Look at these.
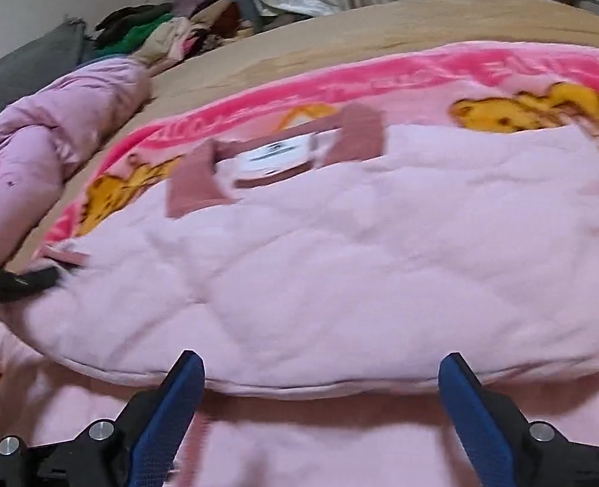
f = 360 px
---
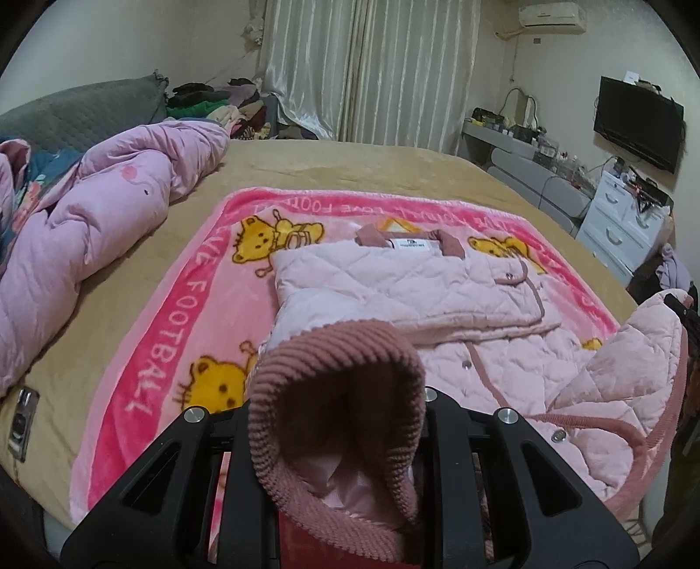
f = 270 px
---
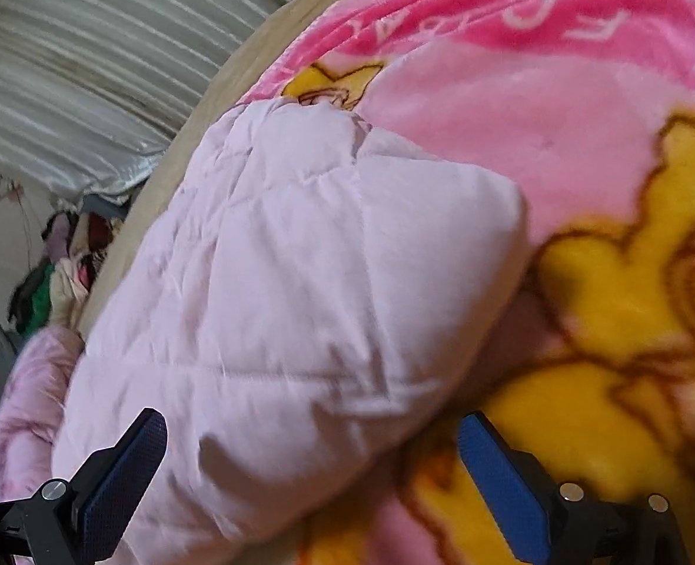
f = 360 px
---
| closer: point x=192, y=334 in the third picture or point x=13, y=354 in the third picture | point x=192, y=334 in the third picture |
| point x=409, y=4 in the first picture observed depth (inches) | 41.2 |
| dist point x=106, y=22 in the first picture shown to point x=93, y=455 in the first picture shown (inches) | 86.5 |
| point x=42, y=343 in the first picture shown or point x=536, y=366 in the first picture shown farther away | point x=42, y=343 in the first picture shown |
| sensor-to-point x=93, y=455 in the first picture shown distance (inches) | 2.4 |
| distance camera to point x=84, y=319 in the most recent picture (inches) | 52.7 |
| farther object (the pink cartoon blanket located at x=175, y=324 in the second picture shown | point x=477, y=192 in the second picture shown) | point x=477, y=192 in the second picture shown |
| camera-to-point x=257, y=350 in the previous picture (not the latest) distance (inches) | 14.1 |
